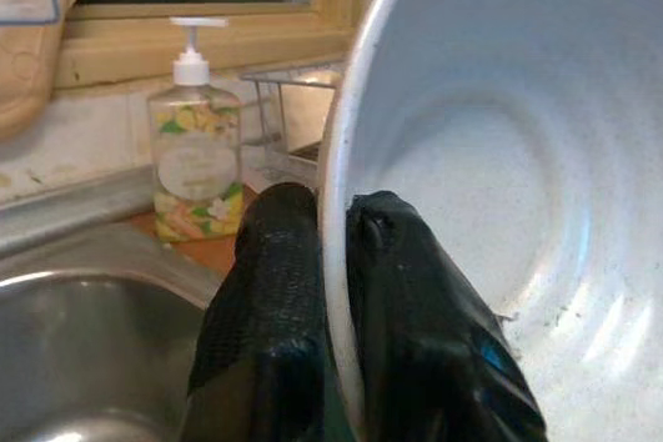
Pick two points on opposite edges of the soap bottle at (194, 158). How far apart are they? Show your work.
Actual size ≈ 18.2 cm
Endpoints: (193, 17), (196, 238)
Apparent size = sqrt((196 - 193)^2 + (238 - 17)^2) = 221 px
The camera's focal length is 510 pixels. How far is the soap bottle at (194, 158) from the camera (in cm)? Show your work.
Distance from the camera = focal length * actual size / apparent size = 510 * 18.2 / 221 = 42.0 cm
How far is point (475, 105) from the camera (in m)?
0.133
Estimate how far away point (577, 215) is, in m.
0.150
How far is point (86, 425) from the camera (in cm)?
39.6
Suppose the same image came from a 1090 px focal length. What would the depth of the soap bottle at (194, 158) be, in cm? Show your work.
Distance from the camera = focal length * actual size / apparent size = 1090 * 18.2 / 221 = 89.8 cm
